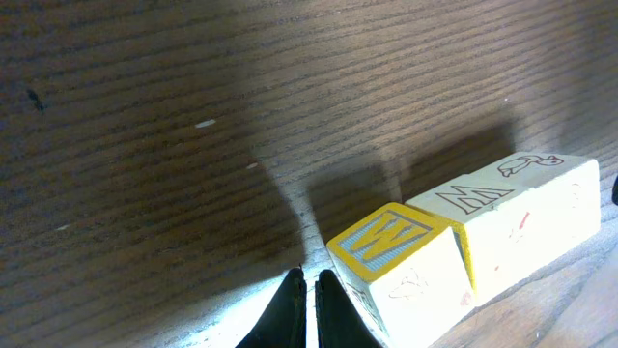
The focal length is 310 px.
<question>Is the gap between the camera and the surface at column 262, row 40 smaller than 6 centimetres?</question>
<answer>no</answer>
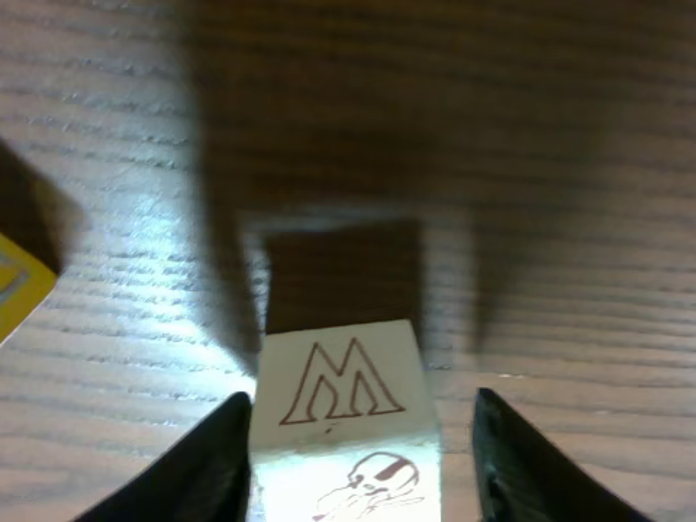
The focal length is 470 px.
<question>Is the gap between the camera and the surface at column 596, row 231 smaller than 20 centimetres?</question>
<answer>yes</answer>
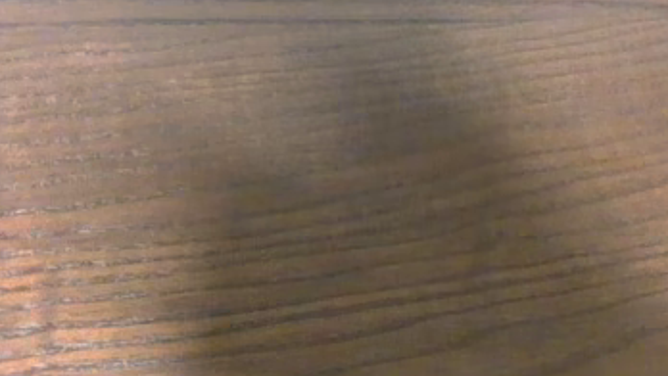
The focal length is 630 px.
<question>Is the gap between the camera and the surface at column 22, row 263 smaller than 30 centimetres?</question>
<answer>yes</answer>
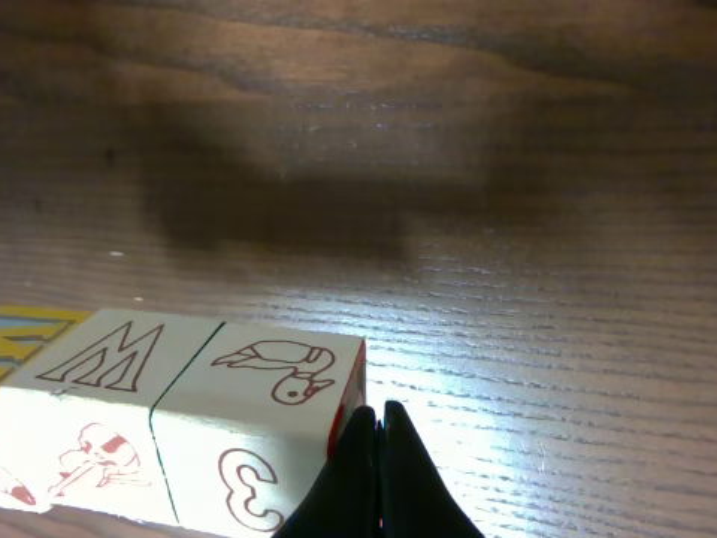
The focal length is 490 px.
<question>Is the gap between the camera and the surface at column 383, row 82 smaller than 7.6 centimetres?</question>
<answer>no</answer>
